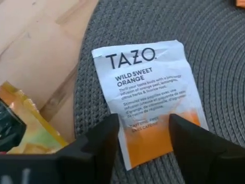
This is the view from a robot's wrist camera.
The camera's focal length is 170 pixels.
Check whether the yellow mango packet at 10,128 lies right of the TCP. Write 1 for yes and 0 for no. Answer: 0
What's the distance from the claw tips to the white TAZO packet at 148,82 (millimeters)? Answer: Roughly 26 millimeters.
